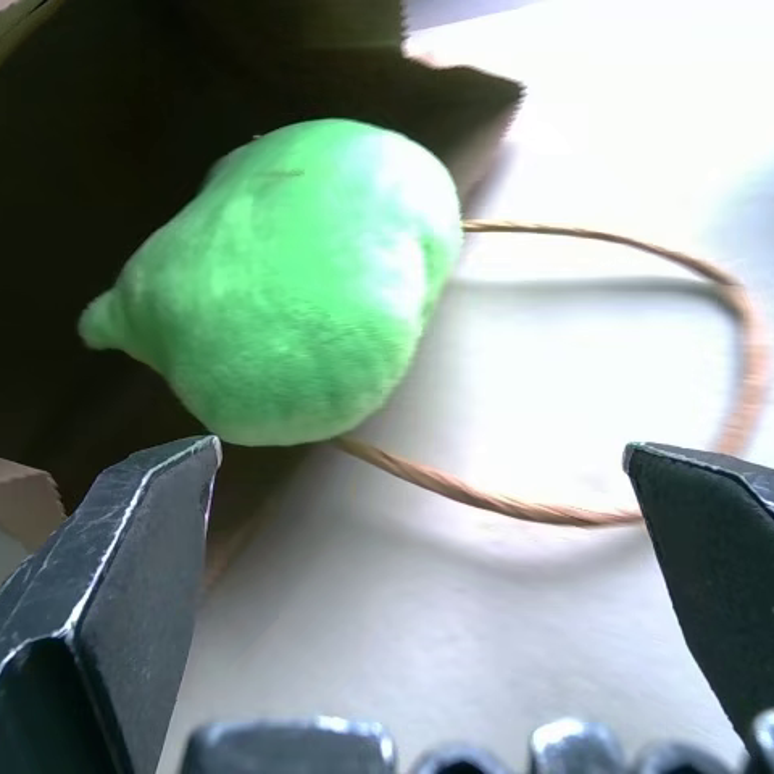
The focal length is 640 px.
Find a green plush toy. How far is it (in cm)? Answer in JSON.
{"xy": [279, 282], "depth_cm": 13.5}
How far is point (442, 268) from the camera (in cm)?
15.7
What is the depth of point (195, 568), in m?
0.087
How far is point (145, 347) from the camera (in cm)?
15.1
